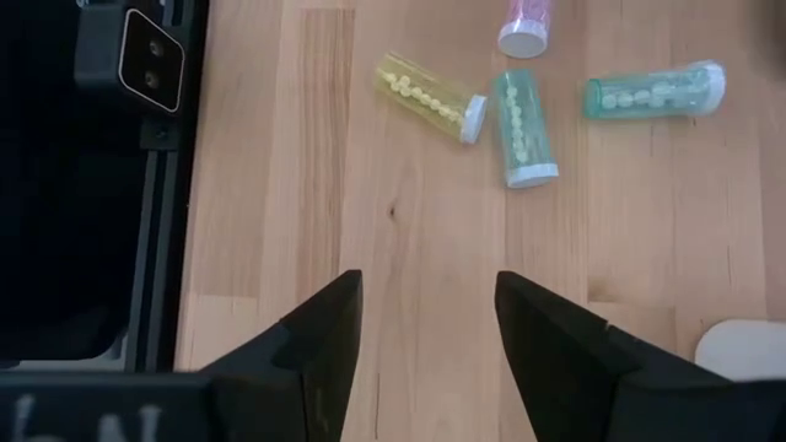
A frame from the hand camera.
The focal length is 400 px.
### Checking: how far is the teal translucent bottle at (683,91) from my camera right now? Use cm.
21.1 centimetres

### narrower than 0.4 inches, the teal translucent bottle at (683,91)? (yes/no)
no

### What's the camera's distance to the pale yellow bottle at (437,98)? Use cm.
23.2 centimetres

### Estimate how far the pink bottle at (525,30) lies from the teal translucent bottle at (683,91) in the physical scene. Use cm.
9.0 centimetres

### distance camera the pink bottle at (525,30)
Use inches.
8.7 inches

